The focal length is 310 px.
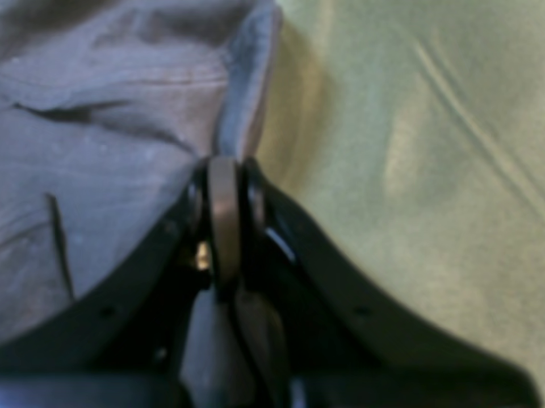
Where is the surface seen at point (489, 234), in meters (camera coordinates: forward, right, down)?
(0.105, 0.067, 0.010)

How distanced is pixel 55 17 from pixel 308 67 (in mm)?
122

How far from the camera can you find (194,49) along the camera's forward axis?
12.8 centimetres

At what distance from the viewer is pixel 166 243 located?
76 millimetres

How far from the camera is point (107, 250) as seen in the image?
0.12 meters

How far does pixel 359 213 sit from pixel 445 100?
4.9cm

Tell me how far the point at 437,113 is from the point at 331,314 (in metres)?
0.09

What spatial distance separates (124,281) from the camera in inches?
2.45

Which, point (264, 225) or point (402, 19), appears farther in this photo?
point (402, 19)

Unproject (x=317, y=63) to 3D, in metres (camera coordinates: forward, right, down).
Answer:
(0.121, 0.017, -0.054)

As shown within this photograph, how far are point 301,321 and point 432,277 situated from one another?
5.3cm

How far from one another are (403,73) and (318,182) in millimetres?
49

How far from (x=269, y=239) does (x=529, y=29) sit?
0.11 meters

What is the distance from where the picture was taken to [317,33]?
0.403 ft

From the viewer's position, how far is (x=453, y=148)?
110mm

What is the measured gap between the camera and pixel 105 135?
12.8 centimetres

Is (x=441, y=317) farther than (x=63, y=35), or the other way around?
(x=63, y=35)

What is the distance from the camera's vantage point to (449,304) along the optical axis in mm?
104

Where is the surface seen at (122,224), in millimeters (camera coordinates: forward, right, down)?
(121, -61, 8)

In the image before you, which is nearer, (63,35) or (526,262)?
(526,262)

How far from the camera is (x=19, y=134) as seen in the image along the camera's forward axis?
13.2cm
